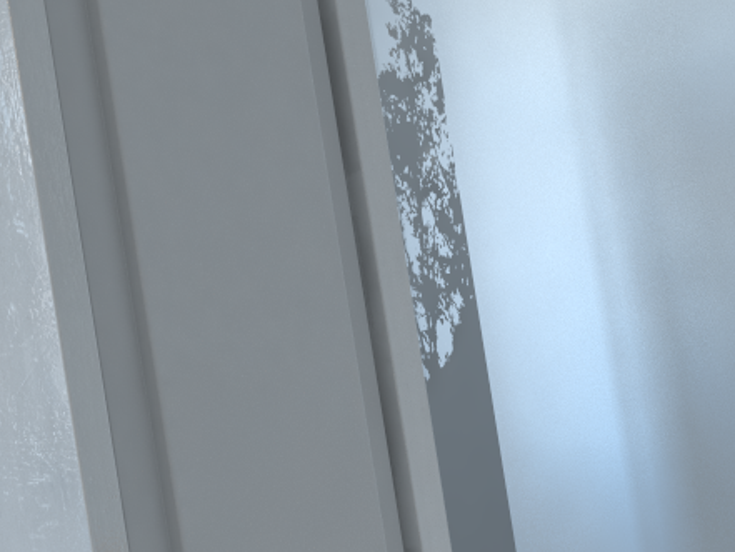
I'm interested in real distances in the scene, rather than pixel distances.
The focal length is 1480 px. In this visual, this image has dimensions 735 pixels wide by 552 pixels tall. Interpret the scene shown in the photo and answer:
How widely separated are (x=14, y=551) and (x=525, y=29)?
366cm

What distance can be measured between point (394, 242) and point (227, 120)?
0.66 feet

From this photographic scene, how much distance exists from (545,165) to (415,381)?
10.8 feet

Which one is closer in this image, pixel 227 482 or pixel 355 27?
pixel 227 482

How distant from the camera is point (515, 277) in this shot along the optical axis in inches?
181

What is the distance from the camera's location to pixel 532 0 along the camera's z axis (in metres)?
4.49

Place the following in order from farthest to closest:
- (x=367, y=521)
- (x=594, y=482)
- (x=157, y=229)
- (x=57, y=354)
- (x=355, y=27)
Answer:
1. (x=594, y=482)
2. (x=355, y=27)
3. (x=367, y=521)
4. (x=157, y=229)
5. (x=57, y=354)

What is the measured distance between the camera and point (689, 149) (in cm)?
416

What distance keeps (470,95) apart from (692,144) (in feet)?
2.67

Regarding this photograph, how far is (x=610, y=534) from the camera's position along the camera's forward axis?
442 centimetres

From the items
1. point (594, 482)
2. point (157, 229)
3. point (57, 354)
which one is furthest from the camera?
point (594, 482)

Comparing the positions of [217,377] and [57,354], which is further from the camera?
[217,377]

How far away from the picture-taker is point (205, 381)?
1.11 meters

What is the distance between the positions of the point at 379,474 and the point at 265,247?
8.9 inches

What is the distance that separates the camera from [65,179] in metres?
1.05

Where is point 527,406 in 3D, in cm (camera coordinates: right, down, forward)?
(50, 41, 460)

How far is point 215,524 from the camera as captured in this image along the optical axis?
110 cm

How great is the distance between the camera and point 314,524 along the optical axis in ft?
3.84

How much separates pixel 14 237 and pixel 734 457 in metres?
3.38

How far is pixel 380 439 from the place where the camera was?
127 cm

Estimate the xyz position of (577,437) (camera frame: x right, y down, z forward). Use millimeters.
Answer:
(643, 495, 4482)

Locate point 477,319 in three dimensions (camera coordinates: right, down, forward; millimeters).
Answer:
(319, 125, 4256)
